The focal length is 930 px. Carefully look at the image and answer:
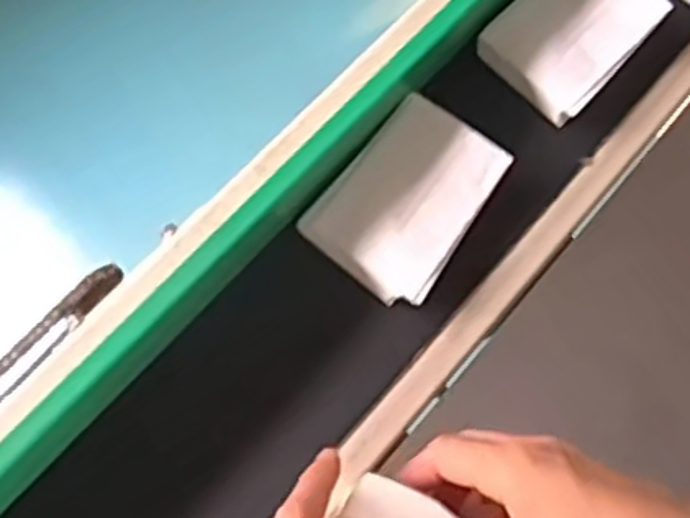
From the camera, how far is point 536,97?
21.65 inches

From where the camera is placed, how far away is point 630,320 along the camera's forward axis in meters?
0.55

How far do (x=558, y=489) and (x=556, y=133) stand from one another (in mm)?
250

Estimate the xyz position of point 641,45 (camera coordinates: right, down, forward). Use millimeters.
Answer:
(183, -132, 555)

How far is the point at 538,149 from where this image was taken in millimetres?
563

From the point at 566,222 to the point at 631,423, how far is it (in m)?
0.12

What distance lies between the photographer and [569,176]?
0.56 meters

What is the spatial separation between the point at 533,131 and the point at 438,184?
0.09m

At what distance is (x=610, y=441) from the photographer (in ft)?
1.80

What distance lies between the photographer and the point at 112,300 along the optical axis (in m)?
0.53

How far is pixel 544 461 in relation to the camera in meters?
0.40

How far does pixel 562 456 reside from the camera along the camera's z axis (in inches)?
15.76

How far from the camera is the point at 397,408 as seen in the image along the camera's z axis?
1.672 ft

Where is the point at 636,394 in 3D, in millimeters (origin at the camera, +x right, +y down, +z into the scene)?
(173, 79, 545)

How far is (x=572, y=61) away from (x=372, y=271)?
0.588 ft

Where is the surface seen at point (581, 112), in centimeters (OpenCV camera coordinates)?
(14.0, -8.7, 53.8)

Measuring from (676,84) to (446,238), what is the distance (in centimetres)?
18.8
